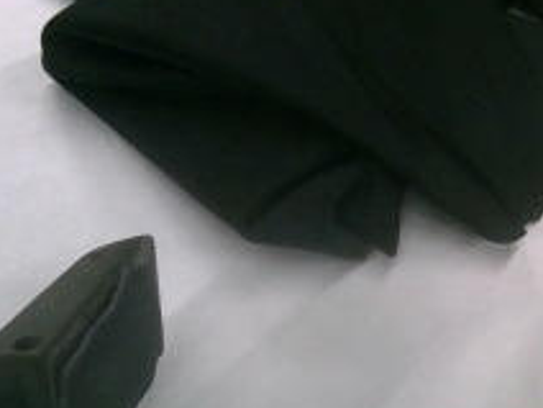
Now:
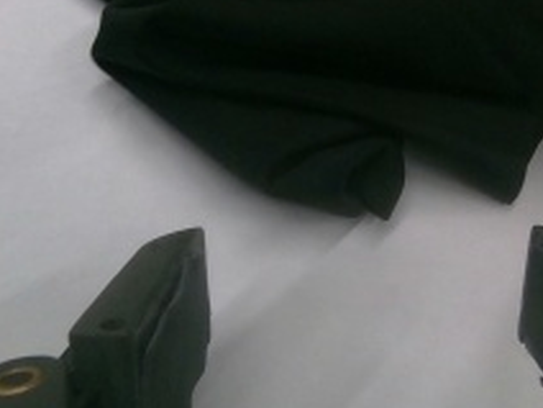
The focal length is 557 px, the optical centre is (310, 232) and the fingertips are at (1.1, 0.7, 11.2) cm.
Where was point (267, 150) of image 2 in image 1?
[244, 189]
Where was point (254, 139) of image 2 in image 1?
[235, 169]
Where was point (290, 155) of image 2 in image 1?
[271, 195]
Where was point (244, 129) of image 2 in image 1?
[223, 156]
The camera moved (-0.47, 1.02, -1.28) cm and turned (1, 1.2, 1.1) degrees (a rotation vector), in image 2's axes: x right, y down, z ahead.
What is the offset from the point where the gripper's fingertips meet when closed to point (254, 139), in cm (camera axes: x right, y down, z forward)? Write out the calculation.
Same point in image 1: (235, 169)
Lens distortion: small
With the camera's turn undone = (235, 169) rotated by (-1, -1.2, -1.1) degrees = (222, 180)
Parallax in y = 180 - 139 = 41 px
Pixels from centre = 180 - 232 = -52 px
Depth = (focal length * move down - pixels from centre * move ahead) / parallax = (557 * 1.02 - (-52) * (-1.28)) / 41 = (568.14 - 66.56) / 41 = 501.58 / 41 = 12.2 cm
Right of the camera = (x - centre x) * depth / focal length = (254 - 310) * 12.2 / 557 = -1.2 cm
Down from the camera = (y - centre y) * depth / focal length = (139 - 232) * 12.2 / 557 = -2.0 cm
Offset = (right, down, depth) - fingertips = (-1.2, -2.0, 12.2) - (1.1, 0.7, 11.2) = (-2.3, -2.7, 1.0) cm
Would the fingertips close on that exact spot? no
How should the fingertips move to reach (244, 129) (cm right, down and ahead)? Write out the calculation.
Same point in image 1: (223, 156)
Lens distortion: small
With the camera's turn undone = (223, 156) rotated by (-1, -1.2, -1.1) degrees = (210, 167)
Parallax in y = 167 - 129 = 38 px
Pixels from centre = 167 - 232 = -65 px
Depth = (focal length * move down - pixels from centre * move ahead) / parallax = (557 * 1.02 - (-65) * (-1.28)) / 38 = (568.14 - 83.2) / 38 = 484.94 / 38 = 12.8 cm
Right of the camera = (x - centre x) * depth / focal length = (244 - 310) * 12.8 / 557 = -1.5 cm
Down from the camera = (y - centre y) * depth / focal length = (129 - 232) * 12.8 / 557 = -2.4 cm
Offset = (right, down, depth) - fingertips = (-1.5, -2.4, 12.8) - (1.1, 0.7, 11.2) = (-2.6, -3.1, 1.6) cm
Would the fingertips close on that exact spot? no
